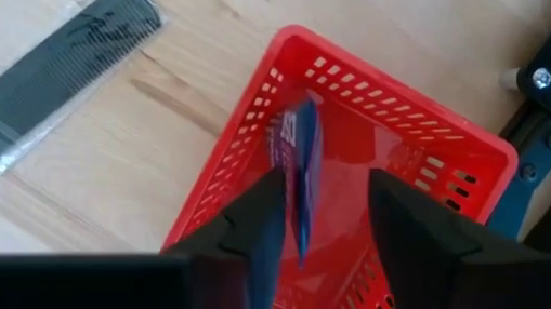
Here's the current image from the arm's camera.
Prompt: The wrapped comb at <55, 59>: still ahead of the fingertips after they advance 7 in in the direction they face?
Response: no

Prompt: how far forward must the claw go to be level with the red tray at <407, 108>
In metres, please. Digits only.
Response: 0.046

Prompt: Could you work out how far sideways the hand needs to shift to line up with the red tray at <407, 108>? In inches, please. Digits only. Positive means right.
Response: 1.4

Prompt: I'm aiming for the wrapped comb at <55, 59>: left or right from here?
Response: left

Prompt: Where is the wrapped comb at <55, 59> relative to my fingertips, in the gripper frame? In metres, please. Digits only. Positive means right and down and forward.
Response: [-0.137, -0.023, 0.087]

